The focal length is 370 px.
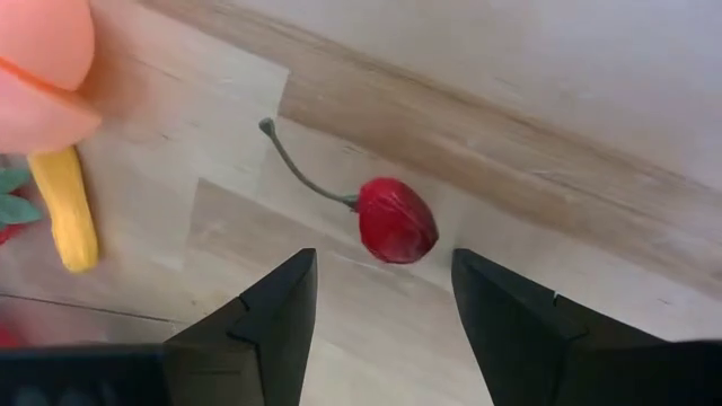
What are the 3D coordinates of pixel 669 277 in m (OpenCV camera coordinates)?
(0.084, 0.021, 0.099)

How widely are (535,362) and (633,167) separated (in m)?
0.057

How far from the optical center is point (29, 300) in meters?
0.169

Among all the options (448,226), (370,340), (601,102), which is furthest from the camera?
(370,340)

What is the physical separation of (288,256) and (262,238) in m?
0.011

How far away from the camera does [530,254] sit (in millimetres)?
105

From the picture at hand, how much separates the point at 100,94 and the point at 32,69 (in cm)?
3.4

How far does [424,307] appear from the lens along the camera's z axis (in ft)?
0.396

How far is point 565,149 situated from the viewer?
92 millimetres

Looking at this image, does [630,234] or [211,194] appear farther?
[211,194]

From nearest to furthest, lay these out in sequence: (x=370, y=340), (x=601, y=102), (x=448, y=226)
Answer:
(x=601, y=102) < (x=448, y=226) < (x=370, y=340)

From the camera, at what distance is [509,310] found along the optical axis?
0.248ft

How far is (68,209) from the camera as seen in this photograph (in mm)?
127

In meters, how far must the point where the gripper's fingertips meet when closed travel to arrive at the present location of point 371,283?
0.017

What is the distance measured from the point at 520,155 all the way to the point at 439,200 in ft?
0.080

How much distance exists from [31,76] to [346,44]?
7.4cm

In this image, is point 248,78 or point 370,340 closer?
point 248,78

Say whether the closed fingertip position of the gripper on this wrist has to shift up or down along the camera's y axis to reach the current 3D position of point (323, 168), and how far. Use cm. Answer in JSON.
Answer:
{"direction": "up", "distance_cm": 2.8}

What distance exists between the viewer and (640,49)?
8.0 cm

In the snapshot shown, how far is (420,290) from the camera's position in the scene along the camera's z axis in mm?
119

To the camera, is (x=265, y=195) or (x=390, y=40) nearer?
(x=390, y=40)

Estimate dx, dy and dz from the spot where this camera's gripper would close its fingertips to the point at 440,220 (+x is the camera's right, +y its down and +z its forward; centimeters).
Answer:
(1.3, -1.3, -0.2)

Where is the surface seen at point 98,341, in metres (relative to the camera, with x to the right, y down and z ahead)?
(-0.122, 0.065, 0.170)

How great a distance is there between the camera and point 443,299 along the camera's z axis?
118mm

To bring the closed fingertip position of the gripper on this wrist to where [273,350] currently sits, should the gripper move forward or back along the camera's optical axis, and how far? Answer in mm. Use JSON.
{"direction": "back", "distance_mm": 45}

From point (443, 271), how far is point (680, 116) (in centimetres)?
7.0

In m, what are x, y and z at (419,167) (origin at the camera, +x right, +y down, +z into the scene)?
(0.016, -0.010, 0.102)
